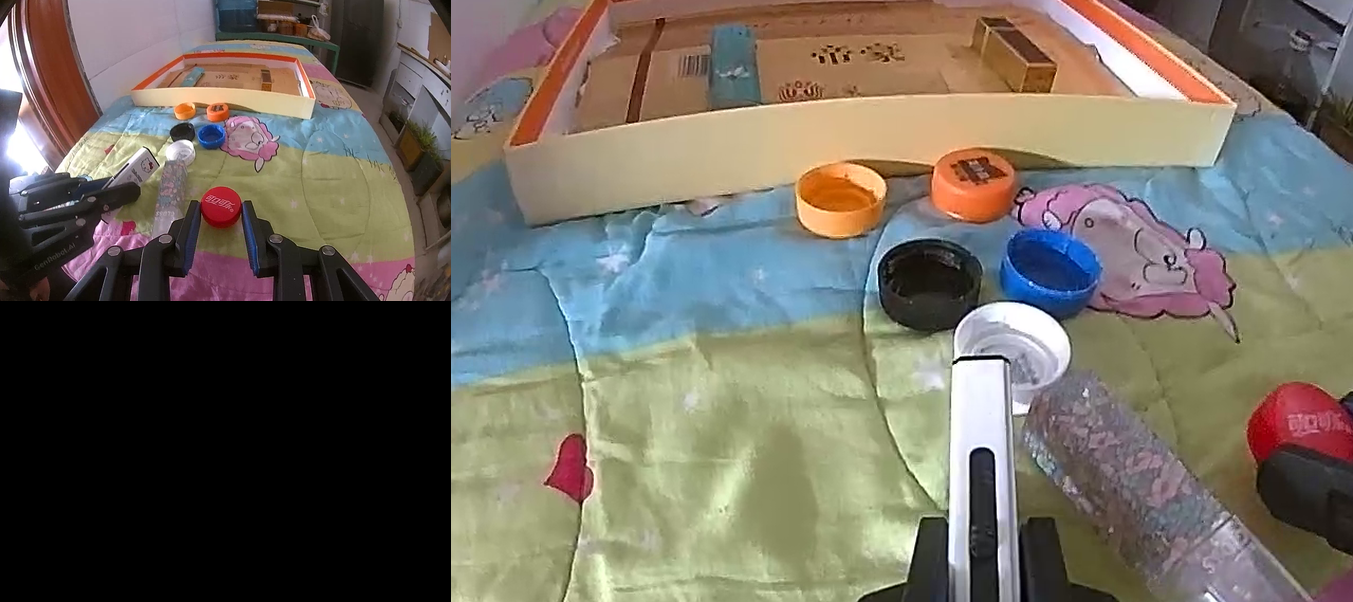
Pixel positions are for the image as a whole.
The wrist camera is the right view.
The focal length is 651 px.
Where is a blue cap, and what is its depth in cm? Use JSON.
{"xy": [1048, 273], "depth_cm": 20.5}
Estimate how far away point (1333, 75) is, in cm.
121.1
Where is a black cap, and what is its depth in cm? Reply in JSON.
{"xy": [930, 284], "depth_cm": 19.0}
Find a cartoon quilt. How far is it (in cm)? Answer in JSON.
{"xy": [681, 435], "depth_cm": 14.8}
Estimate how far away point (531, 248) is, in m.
0.182
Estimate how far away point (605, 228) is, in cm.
19.4
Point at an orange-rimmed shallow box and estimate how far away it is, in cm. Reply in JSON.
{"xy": [872, 154], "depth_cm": 22.6}
